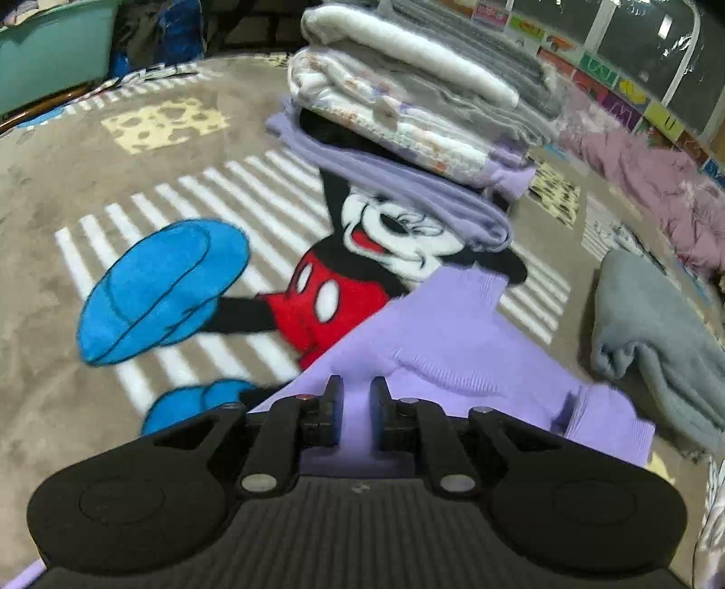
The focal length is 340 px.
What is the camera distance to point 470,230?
0.268m

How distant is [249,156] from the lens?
0.918 feet

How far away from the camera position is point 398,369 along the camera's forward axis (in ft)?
0.458

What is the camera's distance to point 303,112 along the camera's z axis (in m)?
0.298

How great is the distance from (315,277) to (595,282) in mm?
315

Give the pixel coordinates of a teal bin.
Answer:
[49, 58]

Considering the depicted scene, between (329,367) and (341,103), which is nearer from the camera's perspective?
(329,367)

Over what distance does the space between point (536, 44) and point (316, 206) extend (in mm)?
1438

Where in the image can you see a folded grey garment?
(653, 335)

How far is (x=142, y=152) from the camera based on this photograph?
251mm

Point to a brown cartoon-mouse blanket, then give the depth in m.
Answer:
(150,190), 0.218 m

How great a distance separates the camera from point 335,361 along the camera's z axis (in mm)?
132

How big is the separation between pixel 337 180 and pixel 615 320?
0.256m

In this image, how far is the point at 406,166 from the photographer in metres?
0.292

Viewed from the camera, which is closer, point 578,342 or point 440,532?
point 440,532

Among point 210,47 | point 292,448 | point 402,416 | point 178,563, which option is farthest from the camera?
point 210,47

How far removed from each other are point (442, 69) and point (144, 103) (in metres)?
0.383

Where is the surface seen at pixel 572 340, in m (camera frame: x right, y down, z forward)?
(0.175, 0.029, 0.235)

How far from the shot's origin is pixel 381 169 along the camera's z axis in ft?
0.955

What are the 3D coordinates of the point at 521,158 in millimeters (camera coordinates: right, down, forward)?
(142, -128, 249)
